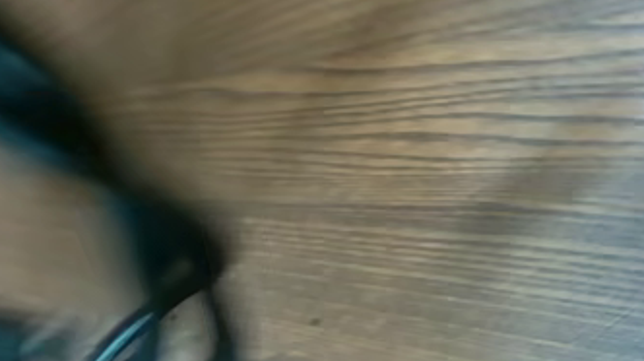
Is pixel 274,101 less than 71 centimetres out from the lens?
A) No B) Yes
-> B) Yes
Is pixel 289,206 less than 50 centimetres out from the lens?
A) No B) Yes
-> B) Yes
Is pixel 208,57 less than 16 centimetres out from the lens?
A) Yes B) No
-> B) No
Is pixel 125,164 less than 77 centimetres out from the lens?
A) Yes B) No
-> A) Yes
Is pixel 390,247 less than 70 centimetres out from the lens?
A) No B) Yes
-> B) Yes
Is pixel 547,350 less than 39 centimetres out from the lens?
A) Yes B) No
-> A) Yes
